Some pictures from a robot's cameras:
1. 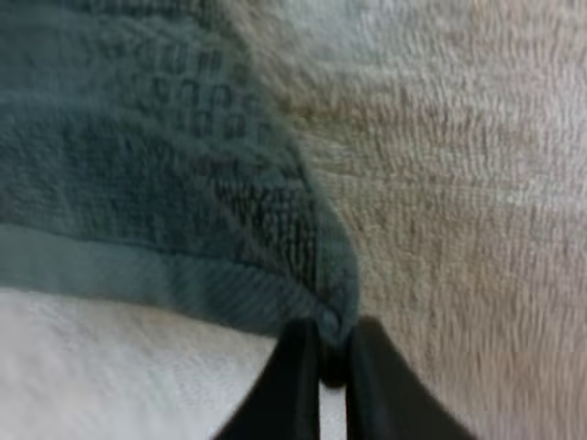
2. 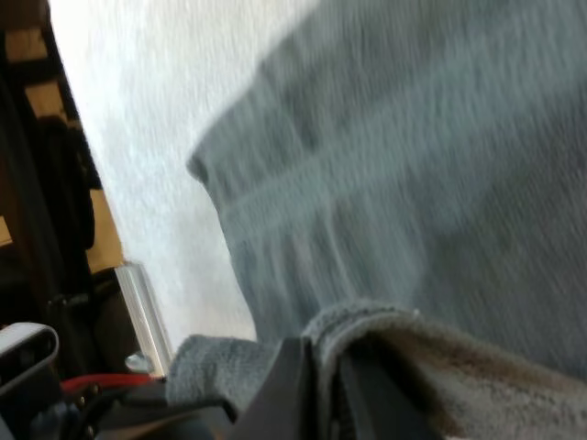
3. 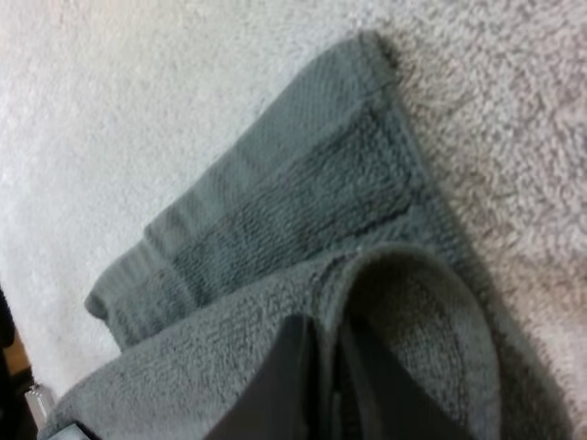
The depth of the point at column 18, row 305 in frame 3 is 0.511m.
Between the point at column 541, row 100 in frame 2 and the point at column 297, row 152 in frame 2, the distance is 0.138m.
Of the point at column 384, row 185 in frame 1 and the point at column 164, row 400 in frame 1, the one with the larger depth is the point at column 164, row 400 in frame 1.
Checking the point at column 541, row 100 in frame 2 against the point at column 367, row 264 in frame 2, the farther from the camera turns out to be the point at column 367, row 264 in frame 2.
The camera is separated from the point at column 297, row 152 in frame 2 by 0.282m.
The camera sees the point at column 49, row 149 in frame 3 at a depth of 0.339m.
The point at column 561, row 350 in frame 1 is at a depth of 0.184m.
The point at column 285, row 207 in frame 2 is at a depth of 0.304m.
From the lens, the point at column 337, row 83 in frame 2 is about 0.239m away.
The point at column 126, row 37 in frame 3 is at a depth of 0.233m.
